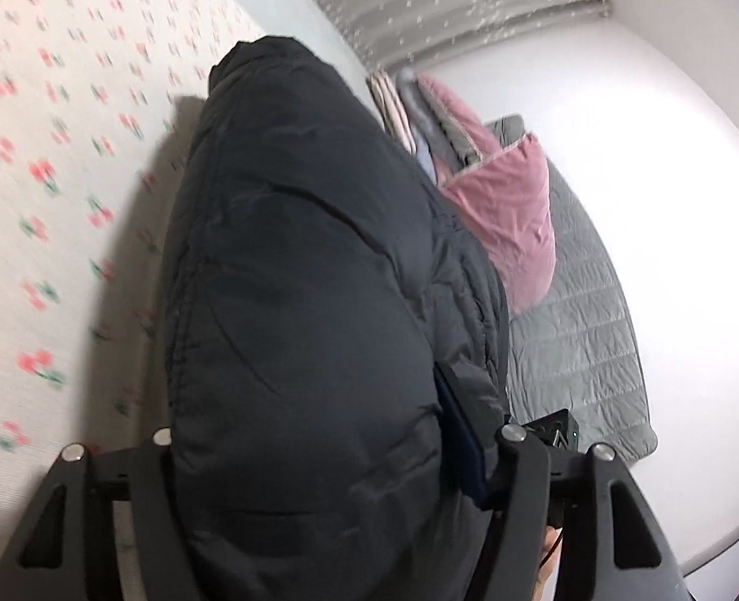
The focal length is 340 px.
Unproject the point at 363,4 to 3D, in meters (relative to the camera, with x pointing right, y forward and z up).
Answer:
(0.014, 1.715, 2.090)

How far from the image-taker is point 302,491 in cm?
6.3

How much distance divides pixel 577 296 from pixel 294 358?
149.8 cm

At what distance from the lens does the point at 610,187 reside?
144.3 cm

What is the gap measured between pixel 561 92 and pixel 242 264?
8.743 ft

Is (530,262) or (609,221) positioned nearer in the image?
(530,262)

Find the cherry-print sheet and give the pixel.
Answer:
(22, 213)

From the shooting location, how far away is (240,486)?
5.9 cm

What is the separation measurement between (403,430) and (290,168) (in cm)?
8.2

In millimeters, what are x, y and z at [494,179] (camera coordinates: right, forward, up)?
(301, 731, 284)

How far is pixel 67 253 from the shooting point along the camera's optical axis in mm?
95

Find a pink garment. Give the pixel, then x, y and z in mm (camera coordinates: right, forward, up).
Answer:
[510,213], at (336, 735, 203)

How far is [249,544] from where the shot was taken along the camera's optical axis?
55mm

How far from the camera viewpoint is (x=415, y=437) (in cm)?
8.5

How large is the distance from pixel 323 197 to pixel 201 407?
0.218 ft

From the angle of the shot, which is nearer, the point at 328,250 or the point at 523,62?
the point at 328,250

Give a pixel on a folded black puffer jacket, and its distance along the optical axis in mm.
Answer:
(318,322), 79 mm

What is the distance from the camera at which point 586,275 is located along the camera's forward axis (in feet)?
4.198

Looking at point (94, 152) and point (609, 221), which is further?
point (609, 221)

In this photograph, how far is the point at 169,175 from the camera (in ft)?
0.516
